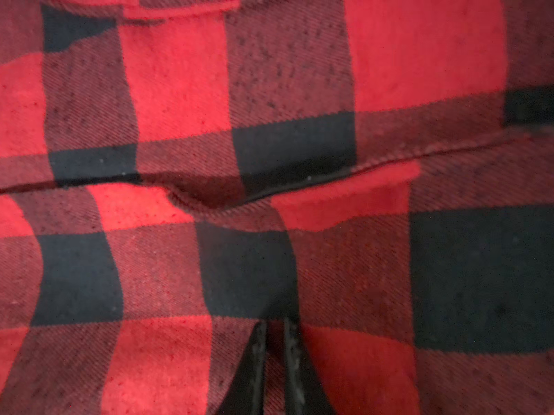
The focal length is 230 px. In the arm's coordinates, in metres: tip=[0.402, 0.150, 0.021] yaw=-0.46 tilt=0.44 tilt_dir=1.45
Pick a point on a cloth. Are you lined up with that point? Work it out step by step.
Cloth: at (214, 166)
Where the gripper would land: (273, 338)
Error right in the image ~ -0.023 m
Error up in the image ~ 0.064 m
Image right, in the arm's axes = (cos(yaw), sin(yaw)) = (cos(-0.46), sin(-0.46)) = (0.896, -0.444)
Image up, in the arm's axes = (-sin(yaw), cos(yaw)) = (0.444, 0.896)
Move = error right * image right + error up * image up = -0.023 * (0.896, -0.444) + 0.064 * (0.444, 0.896) = (0.008, 0.068) m
Goal = tip + move = (0.402, 0.150) + (0.008, 0.068) = (0.410, 0.218) m
Length of the move = sqrt(0.008**2 + 0.068**2) = 0.068 m
Lined up (within 0.02 m)? 0.068 >= 0.02, so no
